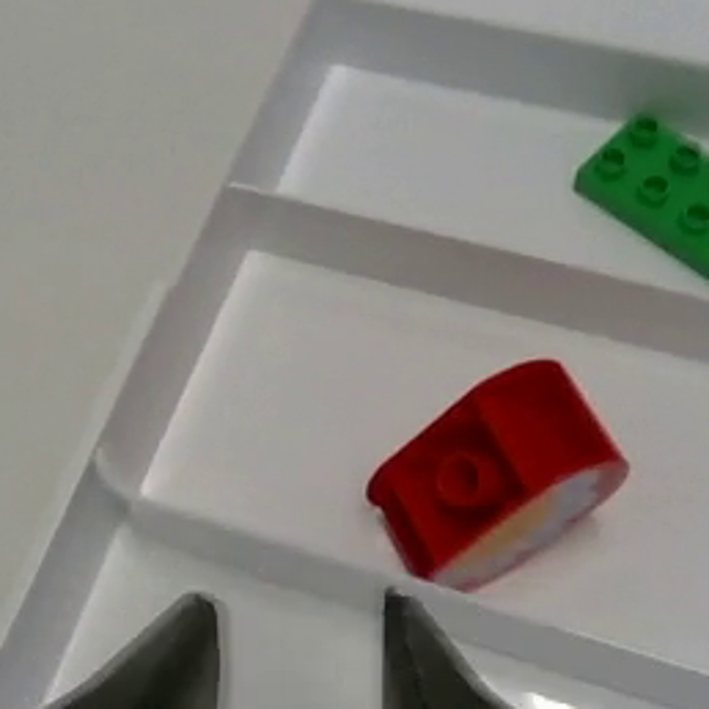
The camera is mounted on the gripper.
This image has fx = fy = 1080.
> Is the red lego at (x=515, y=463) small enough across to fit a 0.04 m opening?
no
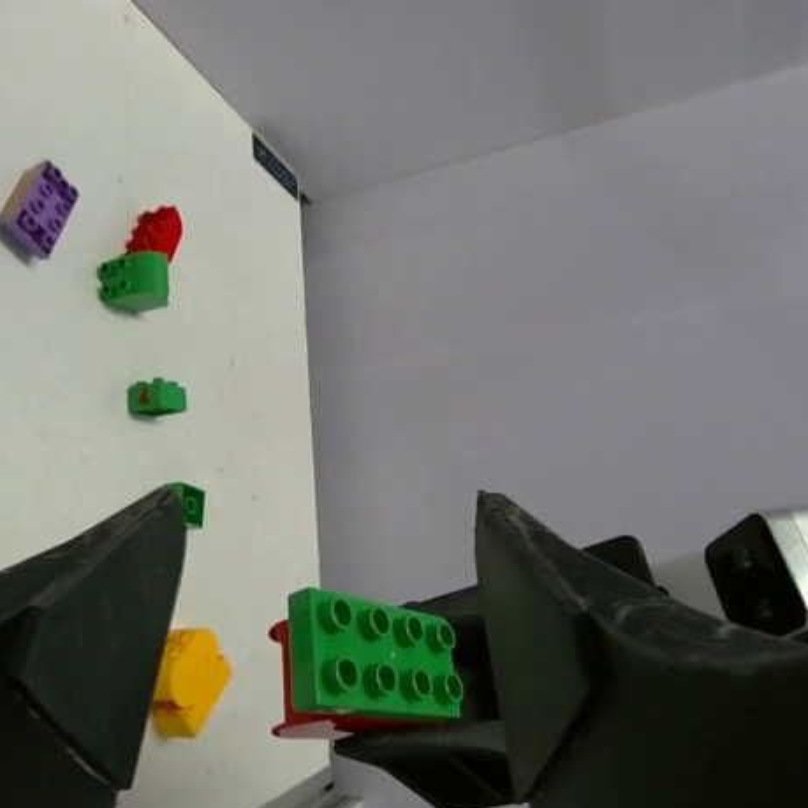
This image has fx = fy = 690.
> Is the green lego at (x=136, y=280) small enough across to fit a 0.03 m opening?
no
